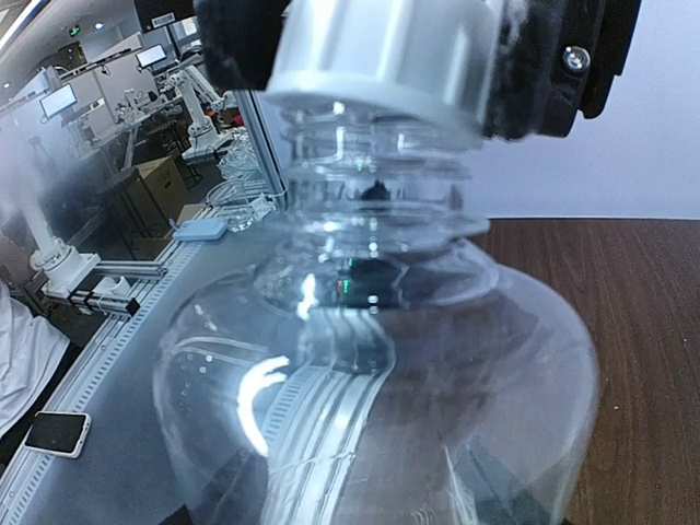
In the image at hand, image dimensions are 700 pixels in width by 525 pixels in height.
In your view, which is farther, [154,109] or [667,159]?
[154,109]

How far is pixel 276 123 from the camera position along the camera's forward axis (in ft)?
2.233

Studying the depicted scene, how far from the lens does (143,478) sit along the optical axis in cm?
36.7

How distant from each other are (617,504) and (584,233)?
43.2 cm

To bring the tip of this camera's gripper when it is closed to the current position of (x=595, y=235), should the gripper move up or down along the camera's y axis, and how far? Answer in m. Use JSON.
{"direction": "up", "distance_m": 0.096}

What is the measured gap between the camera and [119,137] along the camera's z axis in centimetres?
288.6

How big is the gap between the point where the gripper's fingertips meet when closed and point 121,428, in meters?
0.523

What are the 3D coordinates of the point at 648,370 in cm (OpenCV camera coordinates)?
(34.8, 13.1, 33.3)

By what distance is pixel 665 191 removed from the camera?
52.8 cm

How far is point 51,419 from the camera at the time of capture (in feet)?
1.462

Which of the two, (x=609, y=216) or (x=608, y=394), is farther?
(x=609, y=216)

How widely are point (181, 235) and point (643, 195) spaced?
99.2cm

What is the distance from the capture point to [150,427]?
430mm

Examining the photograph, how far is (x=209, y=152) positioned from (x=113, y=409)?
3.187ft

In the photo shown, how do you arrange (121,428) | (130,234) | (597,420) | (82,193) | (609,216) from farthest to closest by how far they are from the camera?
(82,193)
(130,234)
(609,216)
(121,428)
(597,420)

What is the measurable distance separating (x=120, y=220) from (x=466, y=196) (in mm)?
2416

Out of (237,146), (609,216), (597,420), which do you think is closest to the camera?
(597,420)

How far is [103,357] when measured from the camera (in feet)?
1.844

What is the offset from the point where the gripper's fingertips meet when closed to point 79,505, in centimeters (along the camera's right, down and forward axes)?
(-38.3, 28.4, 24.1)

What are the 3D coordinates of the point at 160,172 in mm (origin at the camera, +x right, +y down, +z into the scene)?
(-1468, -664, 2483)

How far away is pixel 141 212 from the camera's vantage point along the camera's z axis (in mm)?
2230

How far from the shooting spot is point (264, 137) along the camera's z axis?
70.1 cm

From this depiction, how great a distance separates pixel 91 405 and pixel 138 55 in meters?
3.855

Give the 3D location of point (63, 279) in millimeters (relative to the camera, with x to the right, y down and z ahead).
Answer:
(-715, 47, 717)

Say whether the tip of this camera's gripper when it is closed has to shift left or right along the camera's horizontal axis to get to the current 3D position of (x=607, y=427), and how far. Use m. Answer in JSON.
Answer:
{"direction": "right", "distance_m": 0.267}

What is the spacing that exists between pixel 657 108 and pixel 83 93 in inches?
150.26
